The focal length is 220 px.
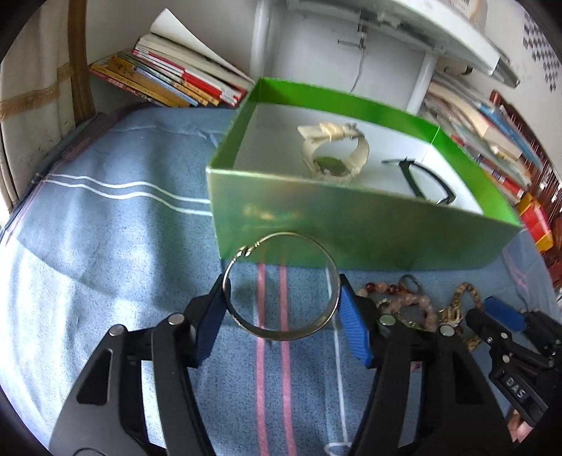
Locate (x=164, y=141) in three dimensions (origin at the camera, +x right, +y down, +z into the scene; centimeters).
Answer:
(-14.4, -10.1, 22.5)

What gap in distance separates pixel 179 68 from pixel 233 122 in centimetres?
25.2

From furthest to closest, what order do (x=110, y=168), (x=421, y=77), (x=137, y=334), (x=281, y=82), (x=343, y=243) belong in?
(x=421, y=77) → (x=281, y=82) → (x=110, y=168) → (x=343, y=243) → (x=137, y=334)

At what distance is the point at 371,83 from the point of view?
0.39 metres

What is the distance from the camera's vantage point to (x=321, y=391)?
0.09 meters

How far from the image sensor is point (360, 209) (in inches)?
3.90

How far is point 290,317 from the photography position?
0.397 feet

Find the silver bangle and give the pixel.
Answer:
(281, 335)

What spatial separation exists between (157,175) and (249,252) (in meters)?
0.13

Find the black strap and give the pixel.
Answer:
(422, 182)

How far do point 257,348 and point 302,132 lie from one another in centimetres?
15.8

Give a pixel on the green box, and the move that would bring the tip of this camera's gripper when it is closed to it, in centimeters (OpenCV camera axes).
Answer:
[351, 225], offset (3.7, -3.4, -2.3)

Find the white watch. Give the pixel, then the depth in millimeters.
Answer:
[334, 154], 221 millimeters

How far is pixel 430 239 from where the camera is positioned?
117 mm

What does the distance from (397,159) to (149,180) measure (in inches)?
11.50

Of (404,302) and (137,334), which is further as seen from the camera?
(404,302)

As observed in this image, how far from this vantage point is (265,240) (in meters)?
0.12

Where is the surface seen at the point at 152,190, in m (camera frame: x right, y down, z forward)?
(-0.113, -0.029, 0.165)

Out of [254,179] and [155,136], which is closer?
[254,179]

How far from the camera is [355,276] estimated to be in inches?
5.68

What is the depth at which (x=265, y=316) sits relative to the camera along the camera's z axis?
11.9 cm
